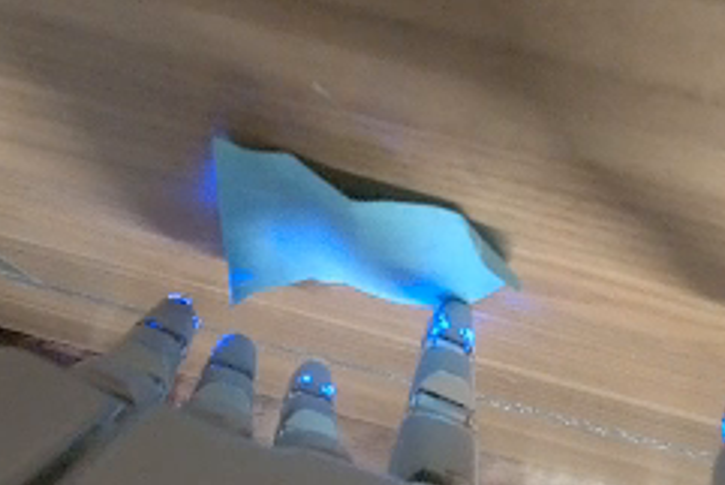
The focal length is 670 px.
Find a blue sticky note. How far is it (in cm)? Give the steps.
Location: (335, 239)
Endpoints: (213, 212), (501, 289)
Span in the image = sqrt((501 - 213)**2 + (289 - 212)**2) = 298 px
Real span ~ 7.3 cm
Distance from the camera = focal length * real span / span in the image = 670 * 7.3 / 298 = 16.4 cm
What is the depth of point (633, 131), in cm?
10.5
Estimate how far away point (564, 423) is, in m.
0.365
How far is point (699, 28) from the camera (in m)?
0.083
